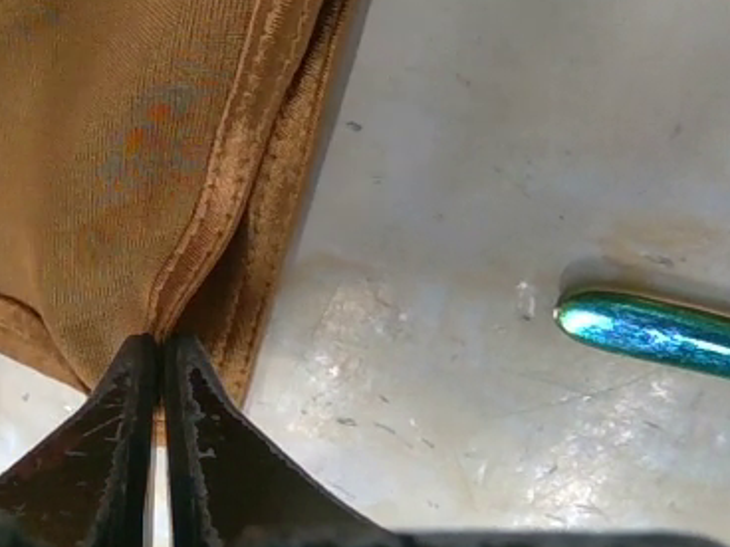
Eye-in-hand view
I want to know how far pixel <729, 246> is from the camera.
(A) 0.116 m (B) 0.066 m
(A) 0.116 m
Would you say pixel <715, 209> or pixel <18, 401> is farther from the camera?
(A) pixel <18, 401> (B) pixel <715, 209>
(A) pixel <18, 401>
How far from the camera would you say pixel <534, 161> is?
(A) 0.059 m (B) 0.117 m
(B) 0.117 m
Pixel <278, 98> — depth?
(A) 0.169 m (B) 0.244 m (C) 0.117 m
(C) 0.117 m
I'd like the distance from the camera to pixel <637, 224>.
(A) 0.238 m (B) 0.058 m (C) 0.118 m
(C) 0.118 m
What distance separates pixel <278, 98> from pixel <538, 151>?
(A) 0.035 m (B) 0.016 m (C) 0.073 m (D) 0.008 m
(A) 0.035 m
Report the point-to-point distance between pixel <534, 161> and pixel <637, 224>.
0.015 m
Depth estimate for pixel <538, 151>, please.
(A) 0.116 m (B) 0.079 m (C) 0.054 m
(A) 0.116 m
